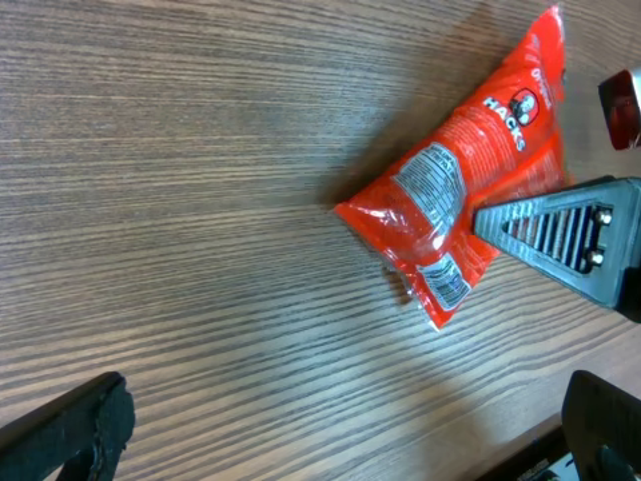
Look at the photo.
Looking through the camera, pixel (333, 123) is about 0.209 meters away.
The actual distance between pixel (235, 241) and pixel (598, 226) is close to 0.178 meters.
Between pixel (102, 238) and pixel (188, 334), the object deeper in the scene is pixel (188, 334).
